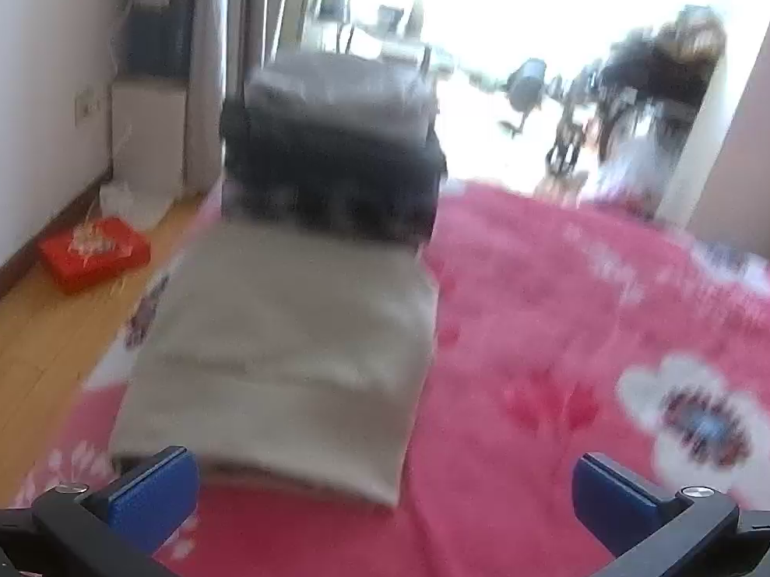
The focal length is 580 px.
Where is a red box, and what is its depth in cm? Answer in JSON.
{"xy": [90, 253], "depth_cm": 123.9}
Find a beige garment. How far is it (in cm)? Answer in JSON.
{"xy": [289, 348], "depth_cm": 51.7}
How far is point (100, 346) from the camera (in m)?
1.11
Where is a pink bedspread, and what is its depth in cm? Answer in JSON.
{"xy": [587, 330], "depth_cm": 65.6}
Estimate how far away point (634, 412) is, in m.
0.56
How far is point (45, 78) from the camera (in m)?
1.06
